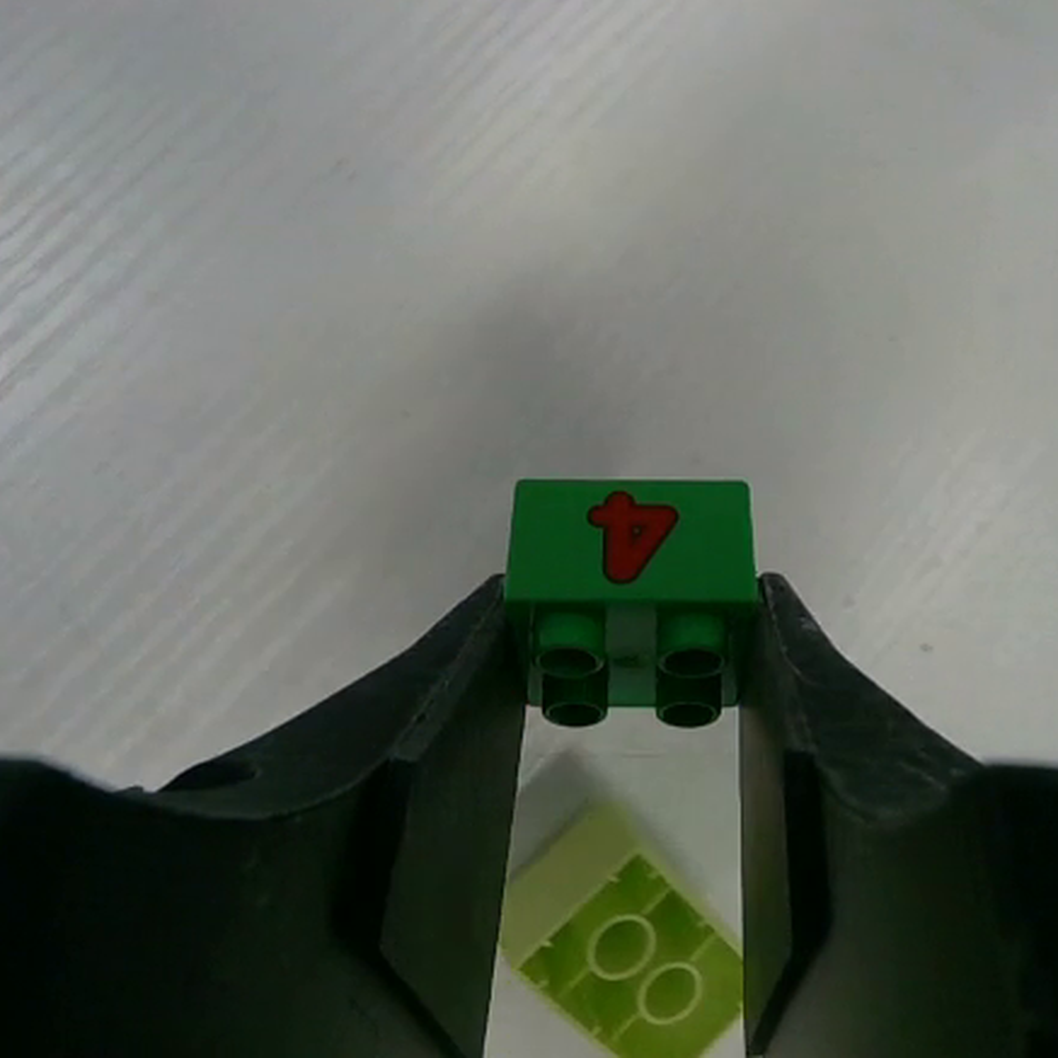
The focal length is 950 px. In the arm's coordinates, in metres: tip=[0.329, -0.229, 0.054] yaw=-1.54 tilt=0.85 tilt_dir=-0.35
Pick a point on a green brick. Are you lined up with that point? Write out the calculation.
Green brick: at (630, 579)
Where the gripper would land if lowered vertically: (621, 599)
Gap right in the image: about -0.009 m
Gap up in the image: about 0.009 m
Image right, in the arm's axes = (cos(yaw), sin(yaw)) = (cos(-1.54), sin(-1.54)) = (0.031, -1.000)
Image up, in the arm's axes = (-sin(yaw), cos(yaw)) = (1.000, 0.031)
Move = gap right * image right + gap up * image up = -0.009 * (0.031, -1.000) + 0.009 * (1.000, 0.031) = (0.009, 0.009) m
New position = tip + move = (0.329, -0.229) + (0.009, 0.009) = (0.338, -0.220) m
Distance to move = sqrt(0.009^2 + 0.009^2) = 0.013 m
Lined up (within 0.02 m)? 0.013 < 0.02, so yes
